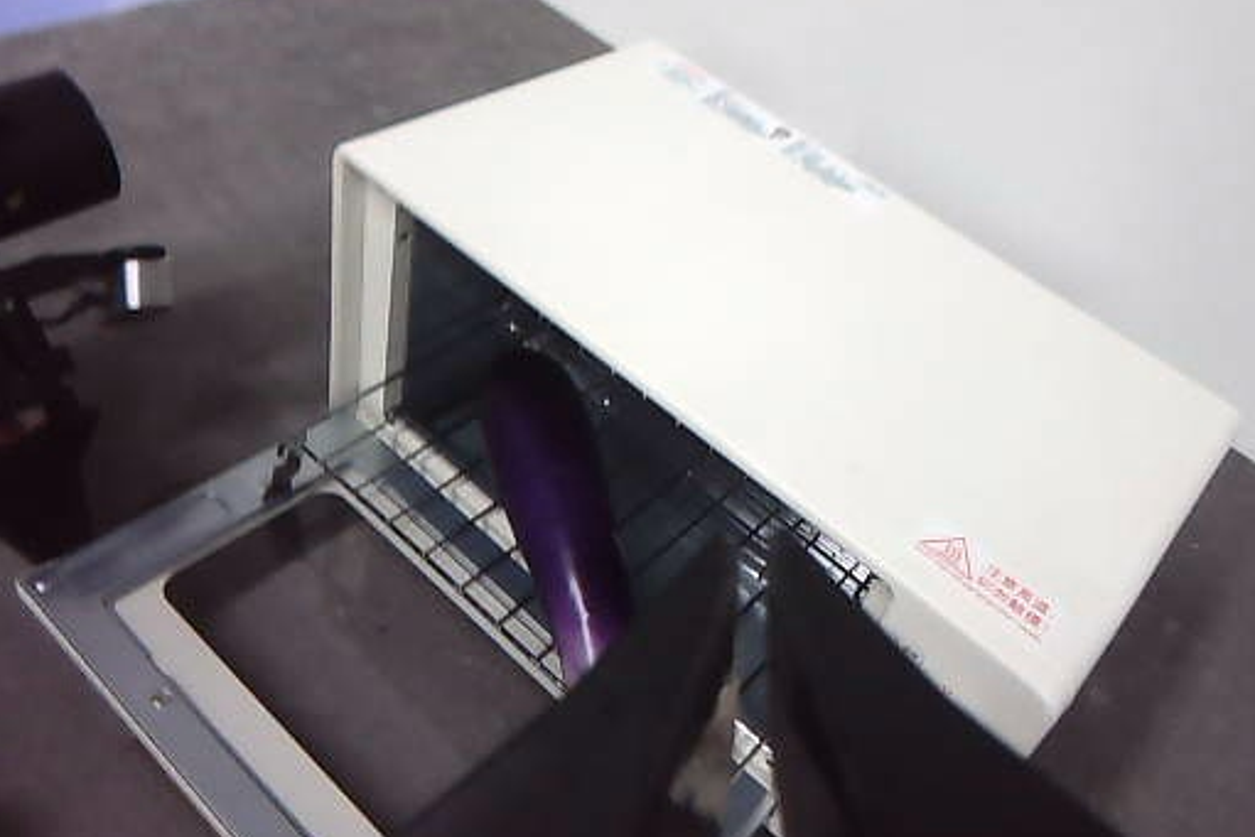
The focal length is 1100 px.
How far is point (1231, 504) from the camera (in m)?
0.757
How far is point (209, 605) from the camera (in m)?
0.514
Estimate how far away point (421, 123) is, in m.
0.492
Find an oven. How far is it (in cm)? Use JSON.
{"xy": [801, 315], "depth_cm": 46.3}
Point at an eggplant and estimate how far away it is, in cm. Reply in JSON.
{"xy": [558, 509], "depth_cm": 47.0}
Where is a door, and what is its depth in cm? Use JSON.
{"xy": [126, 634], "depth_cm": 48.9}
